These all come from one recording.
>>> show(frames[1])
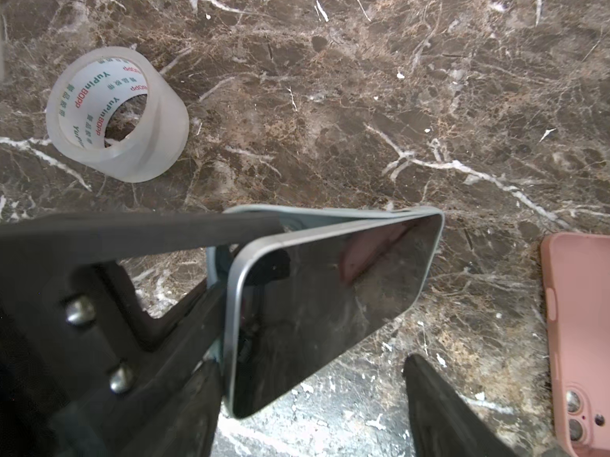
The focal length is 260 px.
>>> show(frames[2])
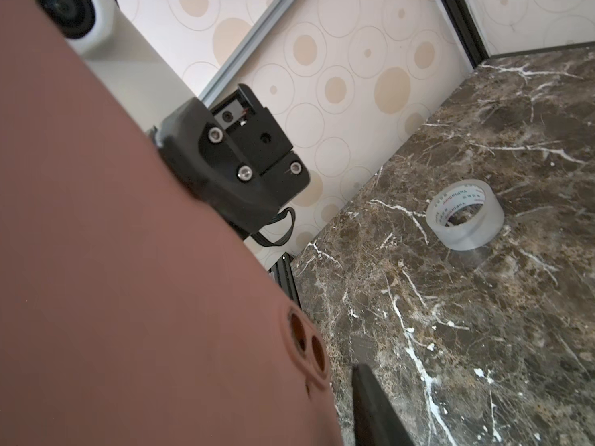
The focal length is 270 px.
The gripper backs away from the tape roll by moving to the left.
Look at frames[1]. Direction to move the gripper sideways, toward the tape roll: left.
